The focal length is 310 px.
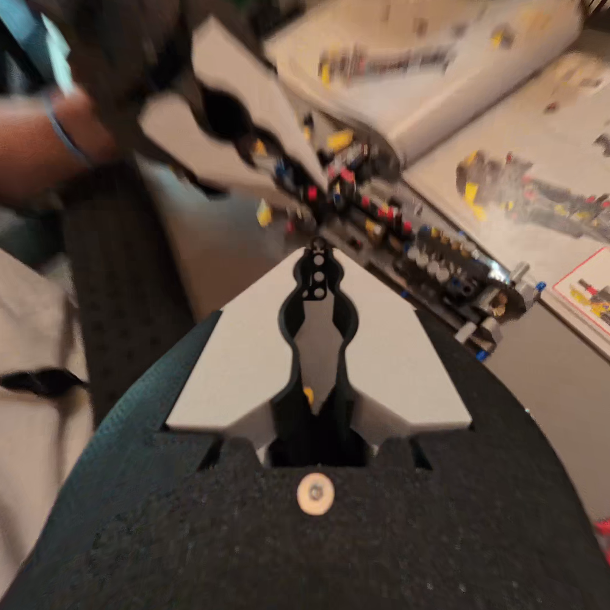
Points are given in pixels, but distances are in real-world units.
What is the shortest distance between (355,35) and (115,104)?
0.311 m

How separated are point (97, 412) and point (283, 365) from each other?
24.4 cm

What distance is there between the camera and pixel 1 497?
22.9 cm

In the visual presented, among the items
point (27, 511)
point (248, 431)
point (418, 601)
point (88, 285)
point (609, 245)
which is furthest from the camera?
point (88, 285)

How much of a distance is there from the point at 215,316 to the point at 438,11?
16.76 inches

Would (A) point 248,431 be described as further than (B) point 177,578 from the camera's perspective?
Yes

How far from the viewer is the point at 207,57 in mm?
149

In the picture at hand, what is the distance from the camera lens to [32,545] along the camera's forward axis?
23.7 centimetres

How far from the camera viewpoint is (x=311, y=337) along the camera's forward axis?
0.244m

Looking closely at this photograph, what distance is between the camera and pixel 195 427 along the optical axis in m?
0.067

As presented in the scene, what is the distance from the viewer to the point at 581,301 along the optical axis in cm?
19.3

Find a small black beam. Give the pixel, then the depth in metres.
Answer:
(318, 280), 0.136 metres

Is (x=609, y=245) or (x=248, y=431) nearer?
(x=248, y=431)

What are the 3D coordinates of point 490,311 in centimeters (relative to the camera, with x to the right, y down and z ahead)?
(12.0, 0.3, 19.0)

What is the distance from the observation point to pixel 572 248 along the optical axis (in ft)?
0.668

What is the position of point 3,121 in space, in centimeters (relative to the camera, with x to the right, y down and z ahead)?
(-27.5, -17.0, 28.4)

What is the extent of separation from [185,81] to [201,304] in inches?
6.73

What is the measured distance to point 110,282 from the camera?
0.957 feet
